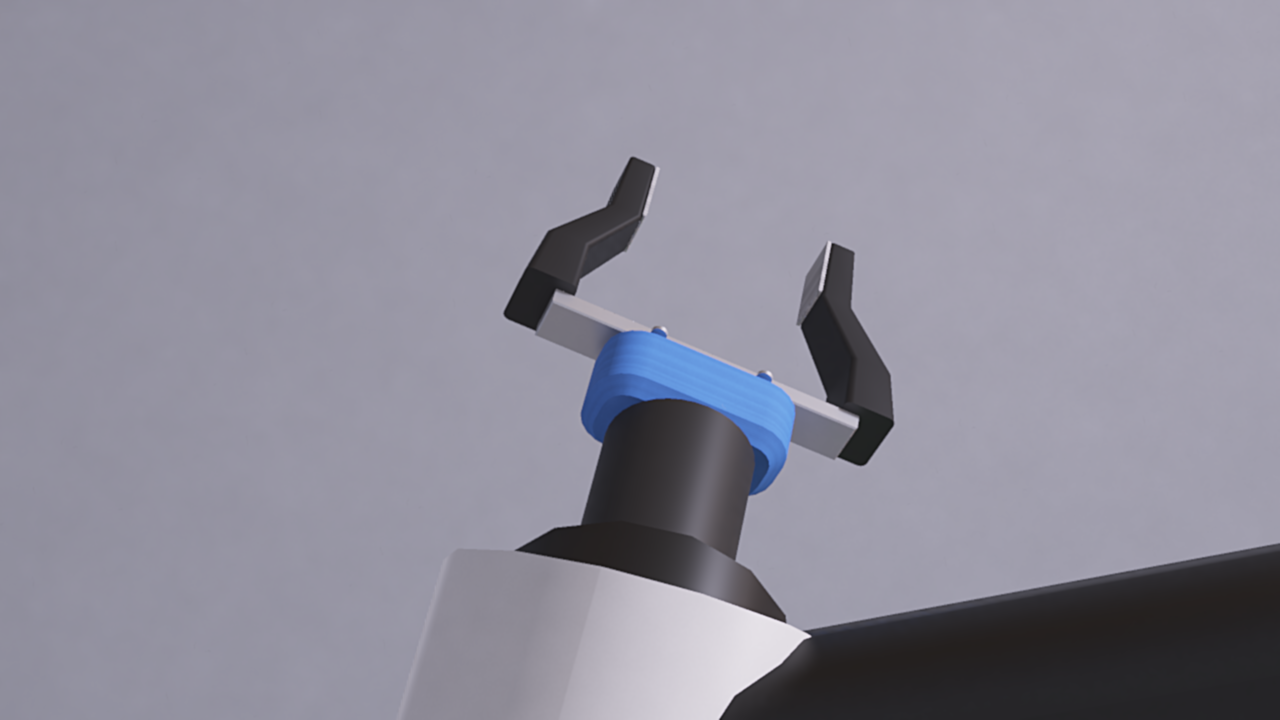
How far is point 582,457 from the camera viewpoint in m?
1.917

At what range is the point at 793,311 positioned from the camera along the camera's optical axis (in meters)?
1.950

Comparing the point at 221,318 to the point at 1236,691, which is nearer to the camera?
the point at 1236,691

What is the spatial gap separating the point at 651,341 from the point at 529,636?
15.5cm

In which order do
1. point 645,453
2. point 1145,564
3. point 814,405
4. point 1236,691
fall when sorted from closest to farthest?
point 1236,691, point 645,453, point 814,405, point 1145,564

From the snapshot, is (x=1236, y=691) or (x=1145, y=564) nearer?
(x=1236, y=691)

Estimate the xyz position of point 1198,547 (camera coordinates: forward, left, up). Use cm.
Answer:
(189.9, -45.0, -15.1)

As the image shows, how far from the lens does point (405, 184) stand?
197.9cm

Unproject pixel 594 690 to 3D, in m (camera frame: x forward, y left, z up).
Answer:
(0.538, 0.010, -0.076)

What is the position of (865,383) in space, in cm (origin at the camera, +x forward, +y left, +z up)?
(71.2, -6.8, -0.7)

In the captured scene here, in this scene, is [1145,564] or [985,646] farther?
[1145,564]

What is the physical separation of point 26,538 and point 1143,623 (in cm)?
150.8

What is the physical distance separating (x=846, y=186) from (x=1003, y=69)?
17.2 cm

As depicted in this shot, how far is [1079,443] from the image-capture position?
1.921m

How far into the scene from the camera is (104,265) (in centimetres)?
196.0

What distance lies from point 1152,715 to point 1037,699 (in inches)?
0.99

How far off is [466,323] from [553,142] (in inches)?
6.85

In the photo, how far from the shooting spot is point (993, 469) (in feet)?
6.283

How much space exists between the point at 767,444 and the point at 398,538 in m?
1.250

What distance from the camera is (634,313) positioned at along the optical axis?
194.9cm

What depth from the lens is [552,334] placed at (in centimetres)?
69.8

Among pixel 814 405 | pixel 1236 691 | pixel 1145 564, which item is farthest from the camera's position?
pixel 1145 564

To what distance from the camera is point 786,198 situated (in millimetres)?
1976
